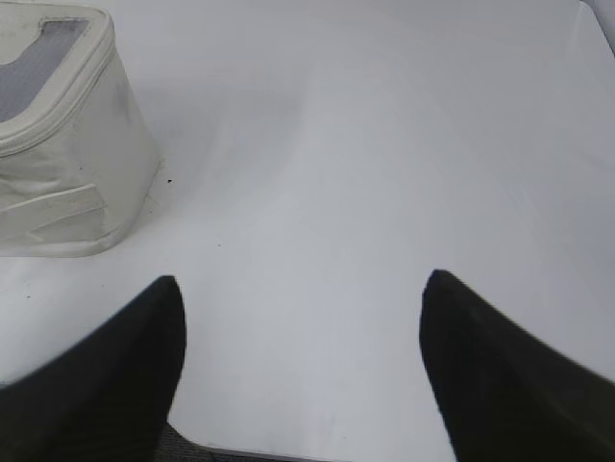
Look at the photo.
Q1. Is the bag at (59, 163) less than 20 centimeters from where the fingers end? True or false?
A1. false

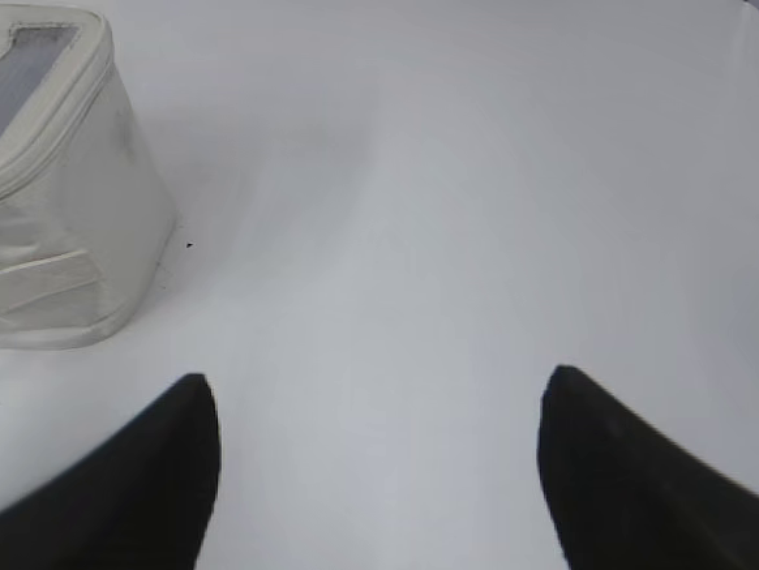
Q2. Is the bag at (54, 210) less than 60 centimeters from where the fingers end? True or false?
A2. true

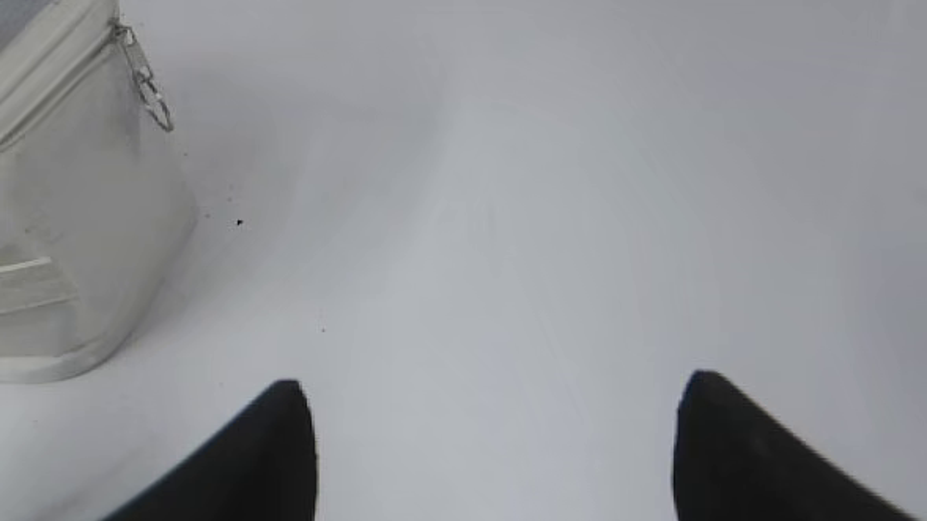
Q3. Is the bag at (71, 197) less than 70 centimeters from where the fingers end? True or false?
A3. true

